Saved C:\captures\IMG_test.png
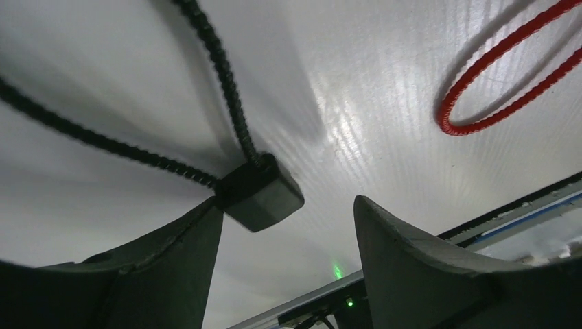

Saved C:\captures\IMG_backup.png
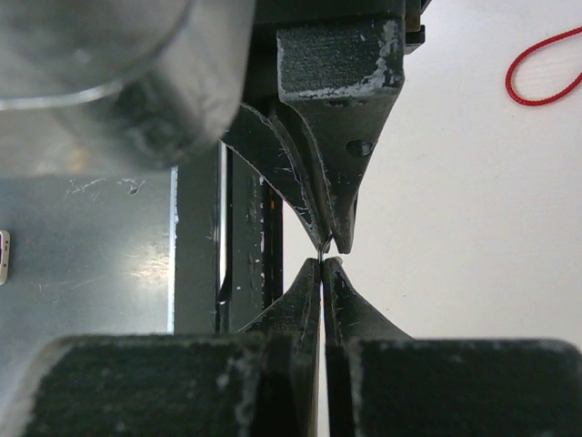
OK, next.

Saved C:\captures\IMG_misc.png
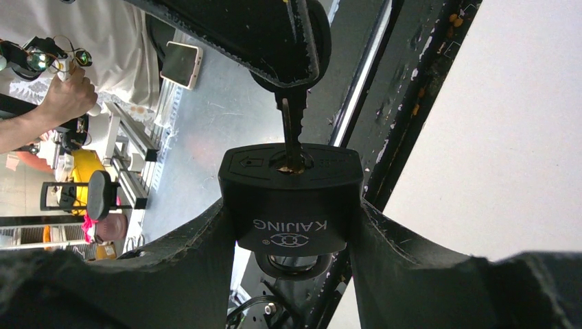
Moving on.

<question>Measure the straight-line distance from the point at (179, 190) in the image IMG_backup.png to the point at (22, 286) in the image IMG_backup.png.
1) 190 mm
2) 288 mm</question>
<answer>2</answer>
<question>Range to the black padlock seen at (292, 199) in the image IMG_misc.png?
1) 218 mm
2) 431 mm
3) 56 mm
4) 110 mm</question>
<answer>4</answer>
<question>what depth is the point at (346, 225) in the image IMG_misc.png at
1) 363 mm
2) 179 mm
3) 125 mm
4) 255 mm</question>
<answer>3</answer>
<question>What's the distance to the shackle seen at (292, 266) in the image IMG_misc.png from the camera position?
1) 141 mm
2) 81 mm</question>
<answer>1</answer>
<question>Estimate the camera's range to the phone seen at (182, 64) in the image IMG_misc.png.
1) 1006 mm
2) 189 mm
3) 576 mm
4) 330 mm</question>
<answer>3</answer>
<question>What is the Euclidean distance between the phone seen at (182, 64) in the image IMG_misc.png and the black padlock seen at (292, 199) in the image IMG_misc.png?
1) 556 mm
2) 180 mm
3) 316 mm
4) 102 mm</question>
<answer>1</answer>
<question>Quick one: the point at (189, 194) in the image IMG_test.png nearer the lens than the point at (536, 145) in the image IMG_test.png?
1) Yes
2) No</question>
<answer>1</answer>
